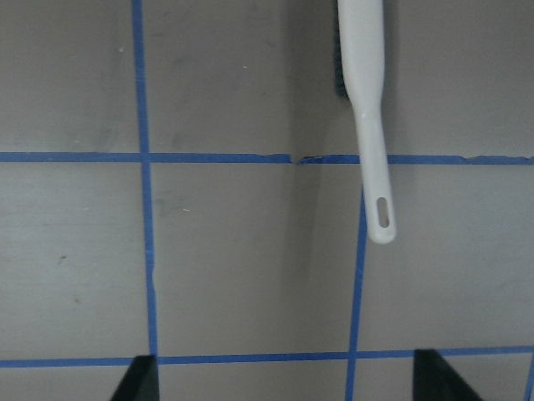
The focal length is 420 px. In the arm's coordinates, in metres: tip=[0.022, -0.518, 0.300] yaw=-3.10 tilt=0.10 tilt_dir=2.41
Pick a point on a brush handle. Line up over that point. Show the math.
Brush handle: pixel (360, 12)
Where the gripper would land: (243, 214)
Gap right in the image: about 0.106 m
Gap up in the image: about 0.190 m
Image right, in the arm's axes = (cos(yaw), sin(yaw)) = (cos(-3.10), sin(-3.10)) = (-0.999, -0.042)
Image up, in the arm's axes = (-sin(yaw), cos(yaw)) = (0.042, -0.999)
Move = gap right * image right + gap up * image up = 0.106 * (-0.999, -0.042) + 0.190 * (0.042, -0.999) = (-0.098, -0.194) m
Target = tip + move = (0.022, -0.518) + (-0.098, -0.194) = (-0.076, -0.712) m
Length of the move = sqrt((-0.098)^2 + (-0.194)^2) = 0.217 m
Lined up to begin with (within 0.02 m)? 0.217 >= 0.02, so no
